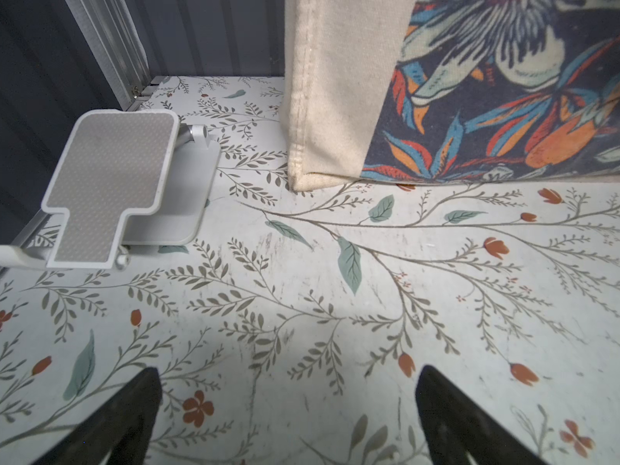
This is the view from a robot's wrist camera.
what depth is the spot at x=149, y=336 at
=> 0.140 m
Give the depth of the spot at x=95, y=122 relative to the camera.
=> 0.147 m
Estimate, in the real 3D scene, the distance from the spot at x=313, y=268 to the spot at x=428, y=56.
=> 0.122 m
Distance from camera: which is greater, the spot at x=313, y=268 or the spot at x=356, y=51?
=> the spot at x=313, y=268
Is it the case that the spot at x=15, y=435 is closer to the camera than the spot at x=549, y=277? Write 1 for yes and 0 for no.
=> 1
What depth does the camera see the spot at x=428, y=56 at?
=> 0.130 m
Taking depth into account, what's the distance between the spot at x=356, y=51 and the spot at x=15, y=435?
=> 0.241 m
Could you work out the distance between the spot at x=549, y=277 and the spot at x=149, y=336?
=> 0.240 m
